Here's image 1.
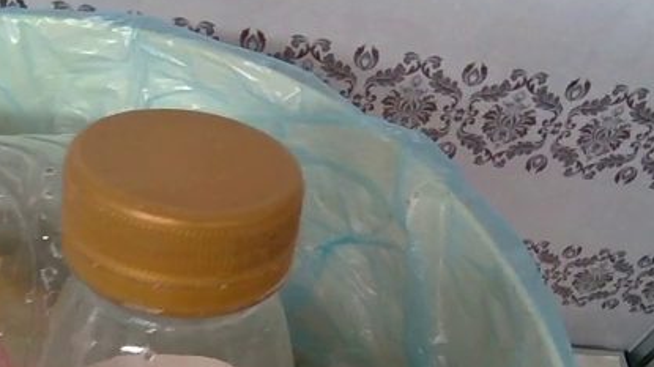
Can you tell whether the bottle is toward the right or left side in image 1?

left

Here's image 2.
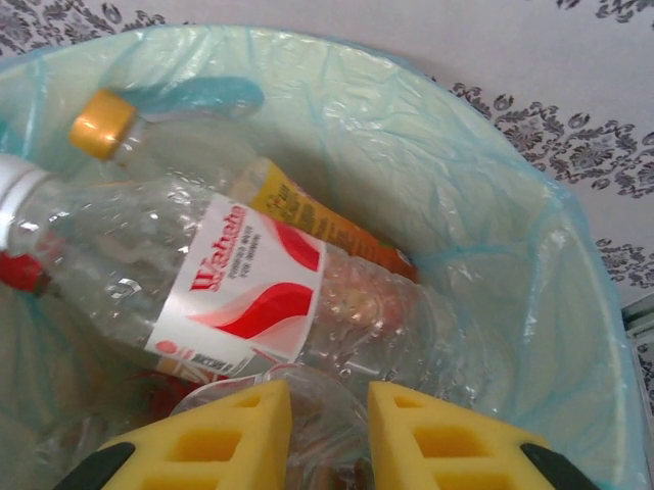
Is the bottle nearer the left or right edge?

left

